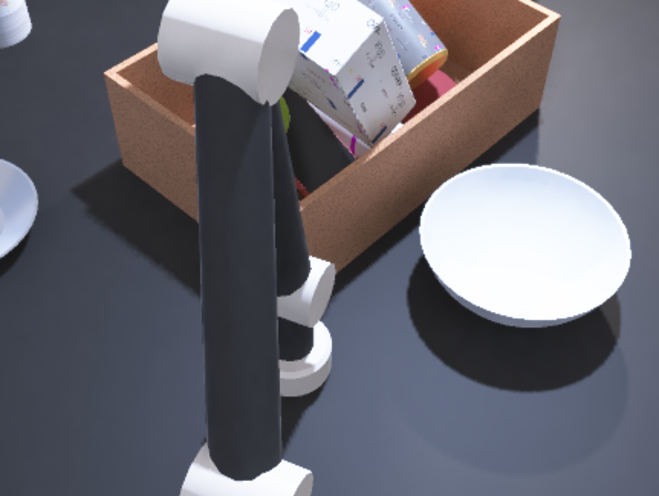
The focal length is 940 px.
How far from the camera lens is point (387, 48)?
30.08 inches

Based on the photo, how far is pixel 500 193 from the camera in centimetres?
90.4

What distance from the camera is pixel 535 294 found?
33.93 inches

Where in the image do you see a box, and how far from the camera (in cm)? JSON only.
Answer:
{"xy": [332, 23], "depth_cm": 74.0}

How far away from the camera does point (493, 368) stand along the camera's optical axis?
0.813 metres

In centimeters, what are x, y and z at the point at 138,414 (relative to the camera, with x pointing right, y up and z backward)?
(-15.9, -13.8, -77.9)

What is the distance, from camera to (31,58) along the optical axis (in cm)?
109.0

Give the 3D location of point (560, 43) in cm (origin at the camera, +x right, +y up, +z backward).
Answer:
(27.7, 24.5, -112.0)

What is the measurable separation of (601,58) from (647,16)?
0.374 ft

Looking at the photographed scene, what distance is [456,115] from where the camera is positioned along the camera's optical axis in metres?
0.894

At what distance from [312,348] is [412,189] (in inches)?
8.30

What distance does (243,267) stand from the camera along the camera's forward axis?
48.4 cm

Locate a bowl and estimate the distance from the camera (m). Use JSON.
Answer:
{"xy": [523, 244], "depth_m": 0.901}

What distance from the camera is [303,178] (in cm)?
91.1

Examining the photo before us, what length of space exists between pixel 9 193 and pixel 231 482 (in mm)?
543

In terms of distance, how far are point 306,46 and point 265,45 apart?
283 mm
